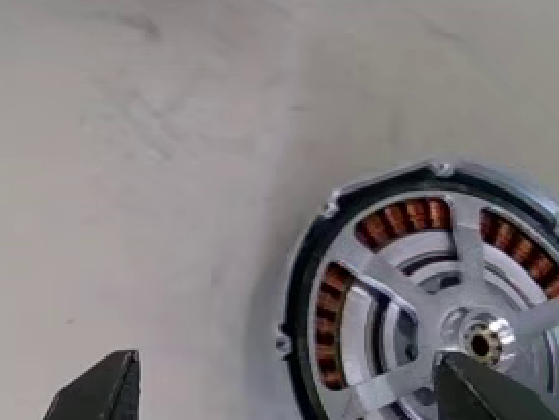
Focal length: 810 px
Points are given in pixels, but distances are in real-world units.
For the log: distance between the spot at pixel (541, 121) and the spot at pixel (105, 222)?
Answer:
approximately 14cm
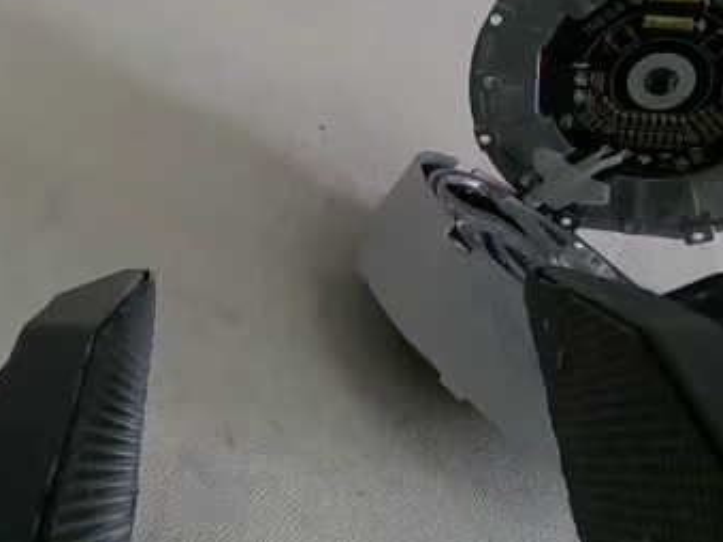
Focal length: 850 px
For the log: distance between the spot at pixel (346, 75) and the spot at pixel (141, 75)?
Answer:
approximately 9cm
